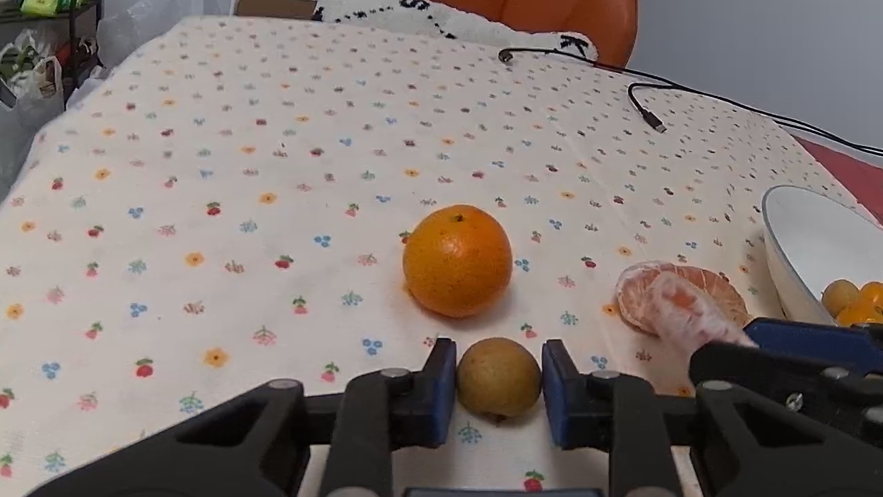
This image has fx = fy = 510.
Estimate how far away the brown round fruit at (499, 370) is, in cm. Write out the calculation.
Physical size ~ 2.5 cm
Endpoints: (493, 415), (504, 338)
Apparent size = sqrt((504 - 493)**2 + (415 - 338)**2) = 78 px
Depth = focal length * physical size / apparent size = 510 * 2.5 / 78 = 16.3 cm
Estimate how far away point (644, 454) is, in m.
0.072
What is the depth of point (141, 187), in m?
0.193
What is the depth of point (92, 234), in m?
0.163
